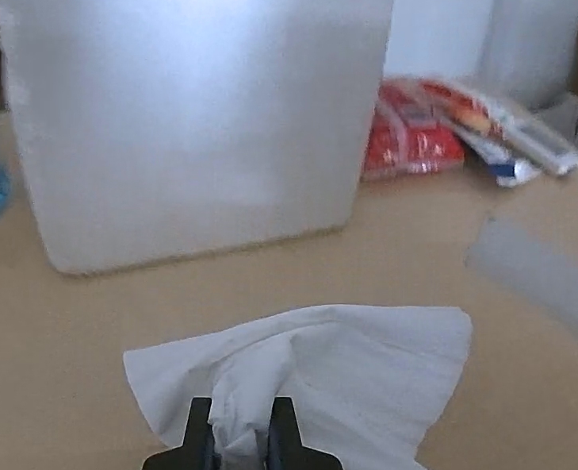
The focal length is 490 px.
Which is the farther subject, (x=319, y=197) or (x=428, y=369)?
(x=319, y=197)

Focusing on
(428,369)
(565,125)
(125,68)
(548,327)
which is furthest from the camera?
(565,125)

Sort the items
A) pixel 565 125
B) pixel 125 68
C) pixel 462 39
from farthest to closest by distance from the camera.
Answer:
pixel 565 125 → pixel 462 39 → pixel 125 68

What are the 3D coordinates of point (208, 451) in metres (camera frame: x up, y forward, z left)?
(-0.046, 0.096, 0.017)

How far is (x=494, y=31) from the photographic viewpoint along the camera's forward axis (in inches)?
67.97

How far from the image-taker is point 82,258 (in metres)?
0.23

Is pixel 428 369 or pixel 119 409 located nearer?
pixel 428 369

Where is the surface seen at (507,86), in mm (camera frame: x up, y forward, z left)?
(661, 1927, -962)

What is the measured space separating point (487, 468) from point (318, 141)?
0.17 m

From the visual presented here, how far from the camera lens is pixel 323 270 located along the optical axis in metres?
0.26

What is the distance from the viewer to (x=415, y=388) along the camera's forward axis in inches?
5.58

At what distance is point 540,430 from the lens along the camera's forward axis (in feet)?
0.63

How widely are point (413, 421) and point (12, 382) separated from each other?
165 mm

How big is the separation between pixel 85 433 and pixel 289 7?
191 millimetres

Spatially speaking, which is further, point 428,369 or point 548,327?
point 548,327

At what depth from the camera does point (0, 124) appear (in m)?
0.36

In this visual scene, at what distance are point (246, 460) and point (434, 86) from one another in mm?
362

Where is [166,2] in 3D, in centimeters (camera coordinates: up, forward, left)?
(8.9, 16.6, 4.4)

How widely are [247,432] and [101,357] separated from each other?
0.380ft

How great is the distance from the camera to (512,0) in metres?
1.66

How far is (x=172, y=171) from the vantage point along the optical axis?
8.48 inches

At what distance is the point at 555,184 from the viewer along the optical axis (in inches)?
14.86

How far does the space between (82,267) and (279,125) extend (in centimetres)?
12.0
